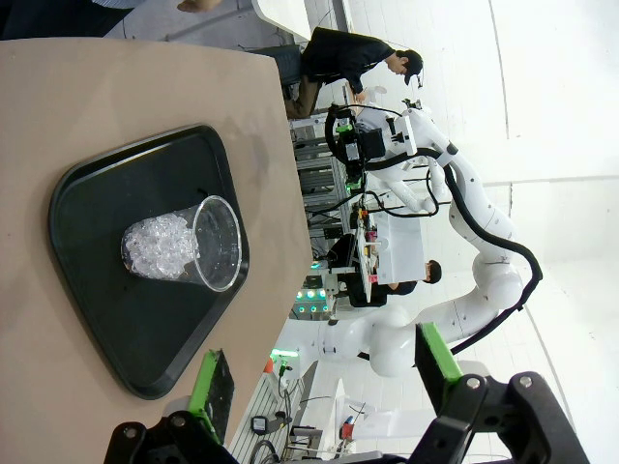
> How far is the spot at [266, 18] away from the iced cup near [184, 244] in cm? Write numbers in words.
seventy-one centimetres
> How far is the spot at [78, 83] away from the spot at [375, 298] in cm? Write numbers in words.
three hundred forty-two centimetres
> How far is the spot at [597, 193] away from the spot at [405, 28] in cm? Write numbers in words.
three hundred two centimetres
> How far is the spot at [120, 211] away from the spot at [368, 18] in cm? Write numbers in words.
three hundred eighty-eight centimetres
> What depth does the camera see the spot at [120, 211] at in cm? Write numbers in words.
thirty-three centimetres
